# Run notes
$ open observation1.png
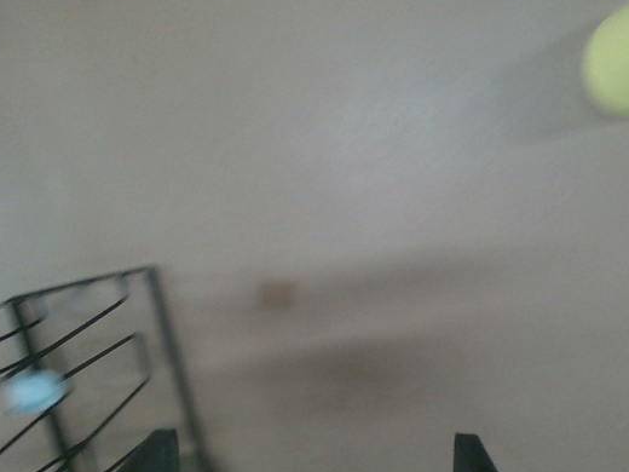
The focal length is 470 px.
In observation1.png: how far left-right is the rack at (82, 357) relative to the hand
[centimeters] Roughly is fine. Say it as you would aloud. Left twenty-two centimetres
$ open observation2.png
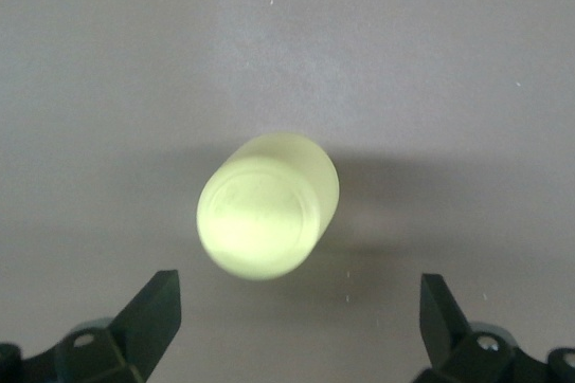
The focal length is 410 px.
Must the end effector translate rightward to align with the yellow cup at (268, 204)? No
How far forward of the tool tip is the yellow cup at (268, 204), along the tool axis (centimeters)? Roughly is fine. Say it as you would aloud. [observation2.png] Two centimetres
